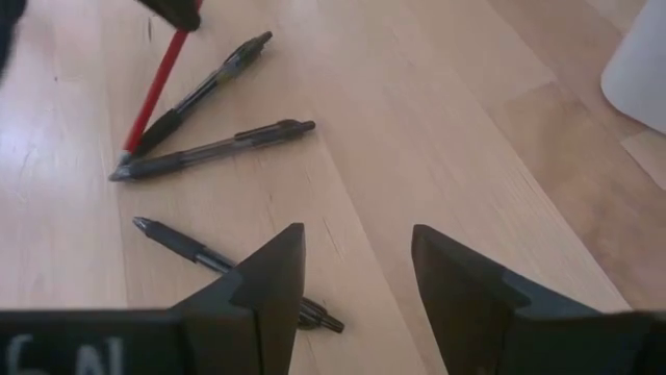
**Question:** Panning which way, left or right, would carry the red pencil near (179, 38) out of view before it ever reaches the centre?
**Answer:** right

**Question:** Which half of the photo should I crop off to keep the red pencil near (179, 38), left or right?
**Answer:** right

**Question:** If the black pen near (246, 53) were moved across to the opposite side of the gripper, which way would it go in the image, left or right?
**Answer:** right

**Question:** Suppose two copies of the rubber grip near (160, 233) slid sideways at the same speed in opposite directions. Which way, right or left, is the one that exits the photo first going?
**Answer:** left

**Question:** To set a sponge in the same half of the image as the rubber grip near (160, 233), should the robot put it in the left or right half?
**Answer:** left

